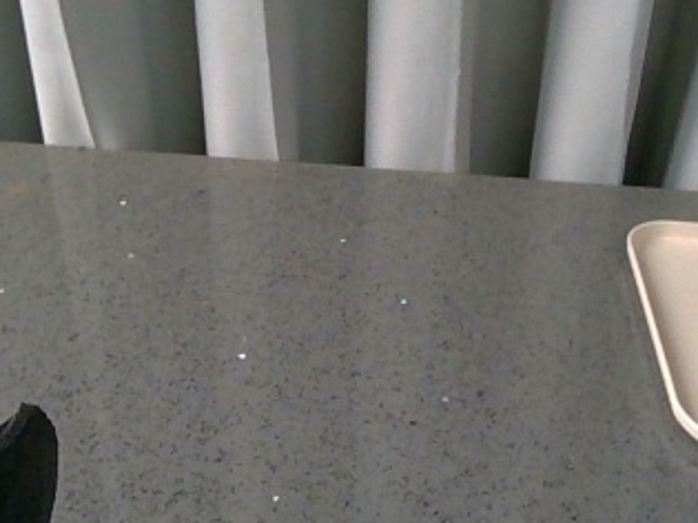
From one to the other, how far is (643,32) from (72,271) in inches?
16.63

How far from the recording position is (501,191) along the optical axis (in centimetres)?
66.8

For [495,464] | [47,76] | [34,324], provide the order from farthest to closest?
[47,76]
[34,324]
[495,464]

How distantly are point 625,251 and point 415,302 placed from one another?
0.159 metres

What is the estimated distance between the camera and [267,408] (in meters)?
0.458

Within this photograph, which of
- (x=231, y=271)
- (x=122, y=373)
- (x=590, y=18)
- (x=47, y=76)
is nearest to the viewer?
(x=122, y=373)

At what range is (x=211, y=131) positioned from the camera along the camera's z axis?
0.710m

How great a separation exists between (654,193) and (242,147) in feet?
1.053

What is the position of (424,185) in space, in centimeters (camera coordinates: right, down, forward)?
(5.7, -5.8, 67.7)

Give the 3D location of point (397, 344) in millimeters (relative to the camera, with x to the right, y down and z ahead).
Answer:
(28, 47, 507)

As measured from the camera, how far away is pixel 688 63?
0.656m

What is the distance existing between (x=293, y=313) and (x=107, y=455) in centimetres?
14.8

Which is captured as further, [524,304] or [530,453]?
[524,304]

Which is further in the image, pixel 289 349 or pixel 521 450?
pixel 289 349

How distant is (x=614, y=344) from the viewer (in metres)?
0.511

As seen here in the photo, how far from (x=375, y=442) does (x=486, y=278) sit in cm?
16.9

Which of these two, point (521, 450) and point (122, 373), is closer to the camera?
point (521, 450)

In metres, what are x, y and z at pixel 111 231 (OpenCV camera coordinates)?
(-0.165, -0.021, 0.610)

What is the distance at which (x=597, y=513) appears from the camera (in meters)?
0.402

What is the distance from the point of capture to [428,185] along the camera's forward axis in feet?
2.222

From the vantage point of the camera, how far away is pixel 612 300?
549mm

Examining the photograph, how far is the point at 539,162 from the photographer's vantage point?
27.62 inches

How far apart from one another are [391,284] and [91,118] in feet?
0.975
